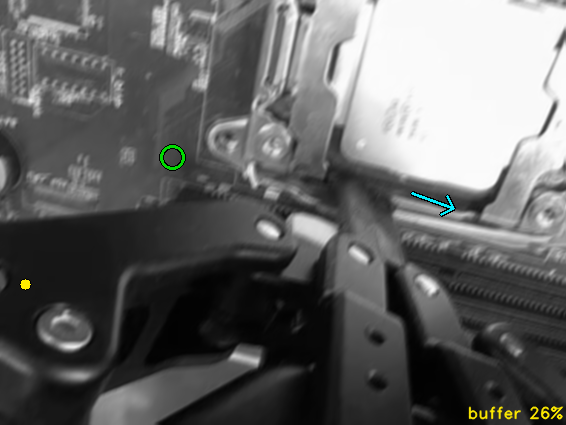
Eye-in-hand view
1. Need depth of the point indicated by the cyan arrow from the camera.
15.3 cm
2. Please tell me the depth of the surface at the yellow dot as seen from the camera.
7.4 cm
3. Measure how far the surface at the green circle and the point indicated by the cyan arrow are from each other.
7.5 cm
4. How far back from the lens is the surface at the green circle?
16.5 cm
